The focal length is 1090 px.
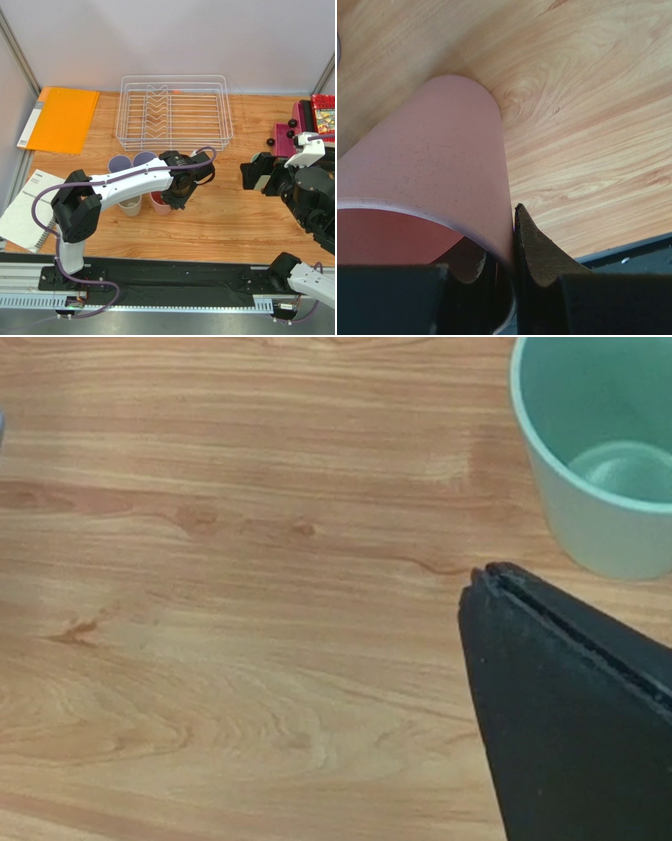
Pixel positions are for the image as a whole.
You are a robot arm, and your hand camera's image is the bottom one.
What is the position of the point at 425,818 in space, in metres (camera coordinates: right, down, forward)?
(0.032, 0.087, 0.447)

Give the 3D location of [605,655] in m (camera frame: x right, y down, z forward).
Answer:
(0.025, 0.006, 0.112)

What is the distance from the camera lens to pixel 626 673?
0.107 metres

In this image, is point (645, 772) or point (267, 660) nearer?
point (645, 772)

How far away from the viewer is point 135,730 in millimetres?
471

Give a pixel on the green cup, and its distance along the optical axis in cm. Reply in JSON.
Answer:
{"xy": [668, 398], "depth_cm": 43.1}

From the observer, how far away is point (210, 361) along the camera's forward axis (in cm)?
51.0

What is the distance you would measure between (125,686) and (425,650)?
12.8 centimetres

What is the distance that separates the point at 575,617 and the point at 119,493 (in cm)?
40.0

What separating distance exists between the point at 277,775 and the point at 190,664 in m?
0.060

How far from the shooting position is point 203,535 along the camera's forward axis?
489 mm

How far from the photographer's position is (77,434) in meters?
0.511

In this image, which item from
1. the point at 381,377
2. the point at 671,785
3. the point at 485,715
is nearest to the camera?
the point at 671,785

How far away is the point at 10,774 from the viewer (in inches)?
18.65

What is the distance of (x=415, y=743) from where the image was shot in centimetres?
45.5

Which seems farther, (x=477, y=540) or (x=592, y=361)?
(x=477, y=540)

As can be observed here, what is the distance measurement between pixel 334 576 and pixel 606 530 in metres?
0.137

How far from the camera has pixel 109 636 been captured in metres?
0.483
